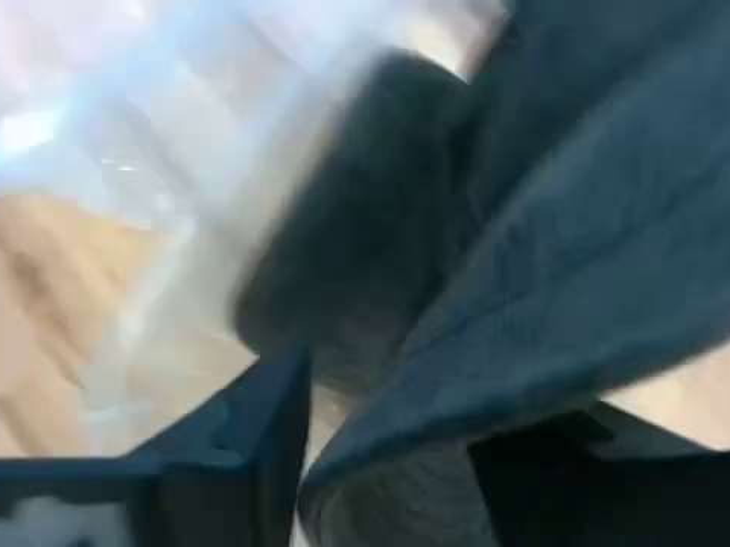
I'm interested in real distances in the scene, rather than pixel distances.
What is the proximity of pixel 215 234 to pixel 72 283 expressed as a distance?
0.090 metres

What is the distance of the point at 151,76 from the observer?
30.8cm

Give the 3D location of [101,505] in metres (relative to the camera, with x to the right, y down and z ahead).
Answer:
(-0.019, 0.016, 0.034)

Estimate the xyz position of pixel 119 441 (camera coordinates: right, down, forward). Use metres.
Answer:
(-0.138, 0.095, 0.271)

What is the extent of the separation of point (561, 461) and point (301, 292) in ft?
0.740

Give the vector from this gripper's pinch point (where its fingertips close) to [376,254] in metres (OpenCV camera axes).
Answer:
(0.000, -0.029, 0.170)

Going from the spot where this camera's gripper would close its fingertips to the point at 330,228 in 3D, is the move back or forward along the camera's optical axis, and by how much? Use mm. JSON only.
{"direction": "forward", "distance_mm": 177}

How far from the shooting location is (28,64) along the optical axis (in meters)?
0.308

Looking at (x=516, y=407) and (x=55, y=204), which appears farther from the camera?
(x=55, y=204)

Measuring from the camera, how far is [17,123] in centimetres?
30.1

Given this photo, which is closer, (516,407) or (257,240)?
(516,407)

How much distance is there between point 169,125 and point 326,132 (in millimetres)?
98

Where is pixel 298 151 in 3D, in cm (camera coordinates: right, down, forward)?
(-4.1, -7.5, 30.1)

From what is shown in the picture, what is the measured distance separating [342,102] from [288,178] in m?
0.059

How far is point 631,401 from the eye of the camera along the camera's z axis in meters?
0.282

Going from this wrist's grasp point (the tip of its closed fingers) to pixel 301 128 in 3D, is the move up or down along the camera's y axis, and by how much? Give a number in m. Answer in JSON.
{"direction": "up", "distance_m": 0.108}

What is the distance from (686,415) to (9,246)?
1.327ft

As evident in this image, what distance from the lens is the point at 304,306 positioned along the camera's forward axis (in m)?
0.280

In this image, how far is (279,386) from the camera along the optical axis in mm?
75

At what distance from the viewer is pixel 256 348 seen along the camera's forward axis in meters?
0.280

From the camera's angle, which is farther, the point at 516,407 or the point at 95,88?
the point at 95,88

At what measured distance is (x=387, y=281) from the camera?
0.904 ft

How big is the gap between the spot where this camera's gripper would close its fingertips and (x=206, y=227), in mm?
214

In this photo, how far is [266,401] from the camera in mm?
70
